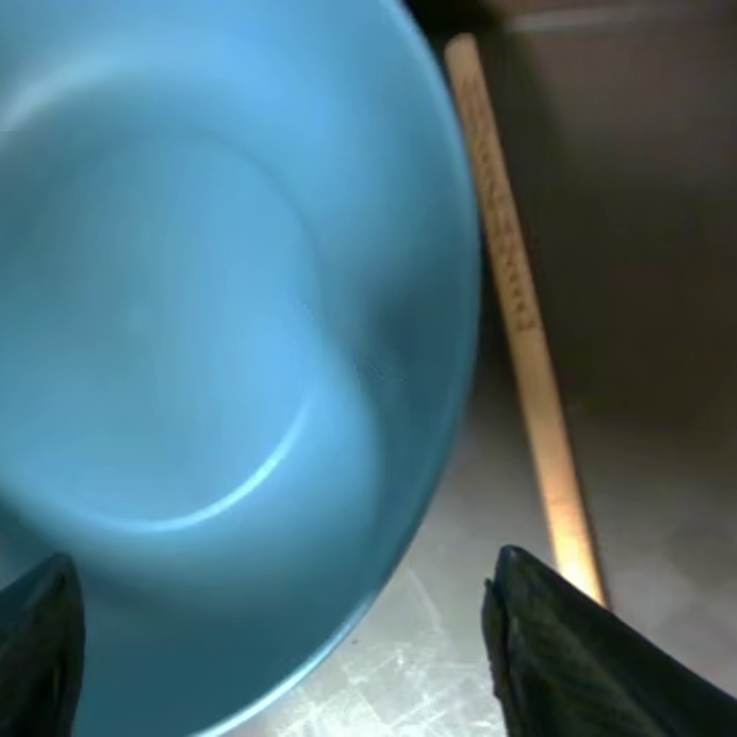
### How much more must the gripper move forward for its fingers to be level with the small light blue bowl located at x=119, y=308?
11.6 centimeters ahead.

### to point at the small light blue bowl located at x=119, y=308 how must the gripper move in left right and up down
Shift it 4.7 centimeters to the left and 0.4 centimeters up.

